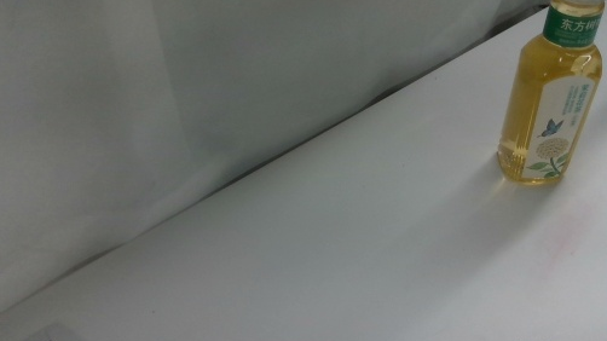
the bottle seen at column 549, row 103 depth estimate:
45 cm
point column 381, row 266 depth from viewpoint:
45 cm
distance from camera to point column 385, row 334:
42 cm
